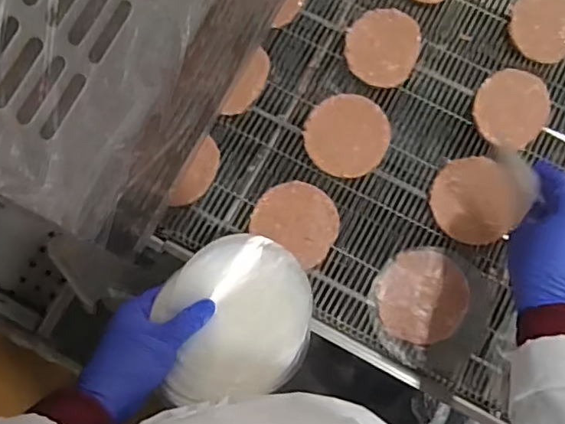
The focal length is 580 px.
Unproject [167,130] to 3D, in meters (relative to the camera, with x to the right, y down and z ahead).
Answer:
(-0.094, -0.066, 0.471)

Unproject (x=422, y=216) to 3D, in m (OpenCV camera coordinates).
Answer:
(0.149, 0.005, 0.613)

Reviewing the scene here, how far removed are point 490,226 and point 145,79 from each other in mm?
373

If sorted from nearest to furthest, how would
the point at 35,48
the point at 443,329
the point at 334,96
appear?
the point at 35,48, the point at 443,329, the point at 334,96

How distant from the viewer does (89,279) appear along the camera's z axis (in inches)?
19.60

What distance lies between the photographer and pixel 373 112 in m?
0.63

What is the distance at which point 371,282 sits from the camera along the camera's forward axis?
0.59 meters

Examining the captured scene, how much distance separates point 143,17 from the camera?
0.41 metres

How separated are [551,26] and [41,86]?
55.4 cm

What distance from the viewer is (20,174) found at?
0.37 meters

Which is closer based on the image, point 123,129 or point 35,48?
point 35,48

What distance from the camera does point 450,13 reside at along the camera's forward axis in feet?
2.19

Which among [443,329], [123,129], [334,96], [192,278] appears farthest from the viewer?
[334,96]

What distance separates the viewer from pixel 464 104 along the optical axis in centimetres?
63.9

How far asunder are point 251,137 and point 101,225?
0.778 ft

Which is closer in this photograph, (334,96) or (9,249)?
(334,96)

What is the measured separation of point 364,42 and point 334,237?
0.723 ft

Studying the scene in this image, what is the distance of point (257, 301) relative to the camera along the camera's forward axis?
50.7cm

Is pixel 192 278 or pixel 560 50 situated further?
pixel 560 50

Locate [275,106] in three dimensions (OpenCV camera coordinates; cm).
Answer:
(-0.7, -11.6, 64.1)

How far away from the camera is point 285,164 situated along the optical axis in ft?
2.08

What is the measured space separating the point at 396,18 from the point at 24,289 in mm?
685

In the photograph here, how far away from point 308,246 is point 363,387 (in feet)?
1.55
